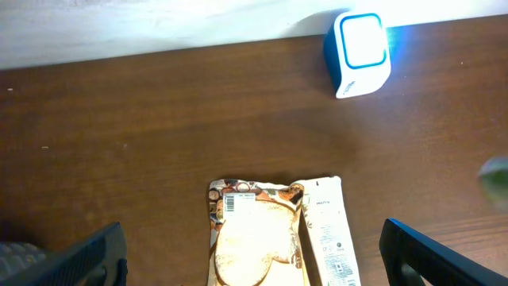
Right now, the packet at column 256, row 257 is 12.1 in from the gripper tips.
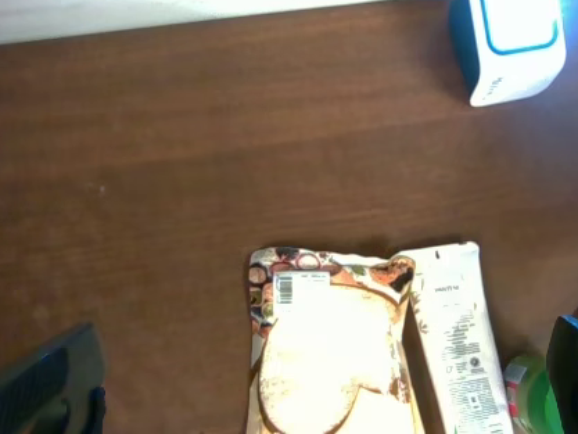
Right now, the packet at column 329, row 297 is 12.0 in from the gripper tips.
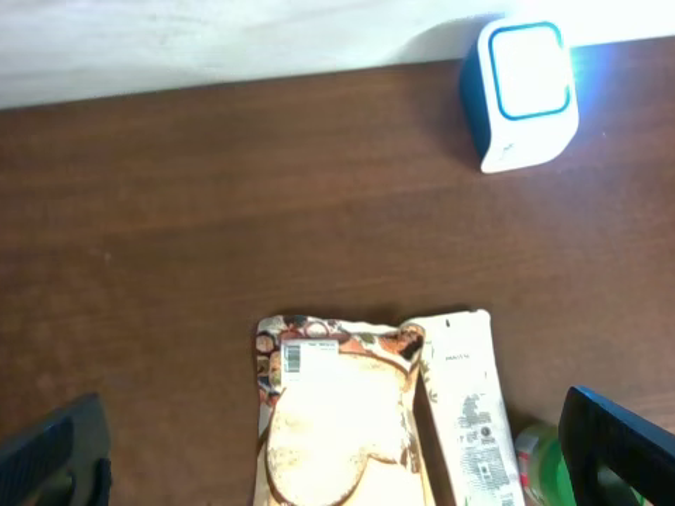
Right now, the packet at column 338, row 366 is 11.8 in from the gripper tips.
